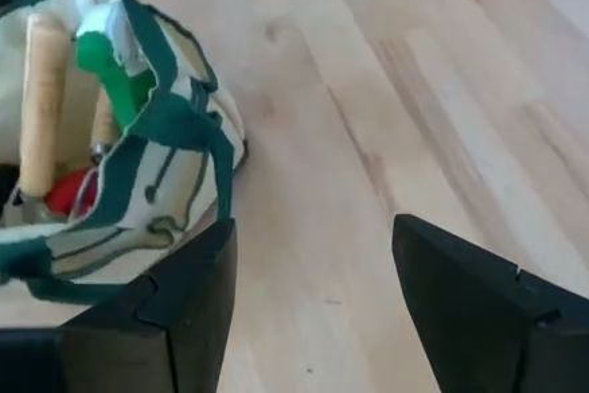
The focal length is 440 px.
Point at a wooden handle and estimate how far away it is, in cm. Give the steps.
Pixel: (47, 37)
Edge pixels: (23, 104), (60, 107)
Size in the image = sqrt((60 - 23)^2 + (107 - 104)^2) = 37 px
Actual size: about 2.2 cm
Depth = focal length * actual size / size in the image = 440 * 2.2 / 37 = 26.2 cm
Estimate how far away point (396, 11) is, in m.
0.372
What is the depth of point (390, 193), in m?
0.301
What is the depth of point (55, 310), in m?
0.327
